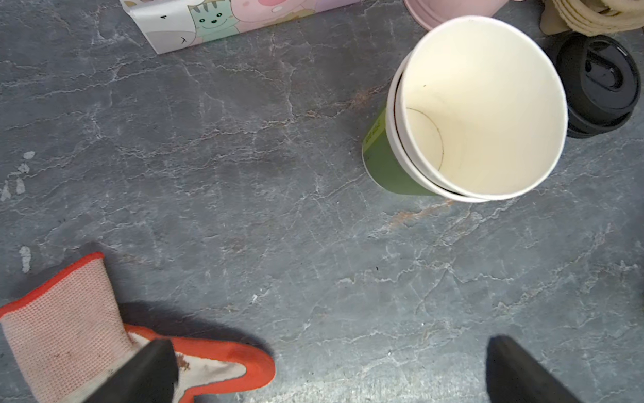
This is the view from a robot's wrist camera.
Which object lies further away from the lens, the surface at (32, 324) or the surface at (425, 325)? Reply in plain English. I think the surface at (425, 325).
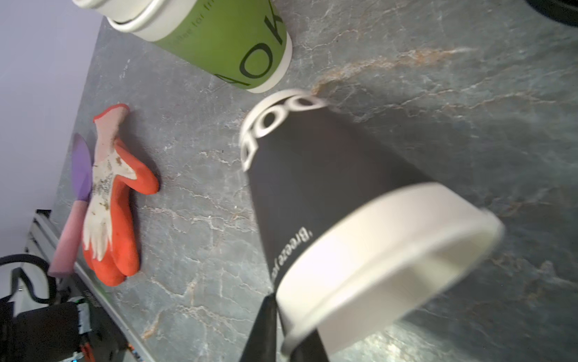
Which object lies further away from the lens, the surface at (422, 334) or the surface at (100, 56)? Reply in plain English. I think the surface at (100, 56).
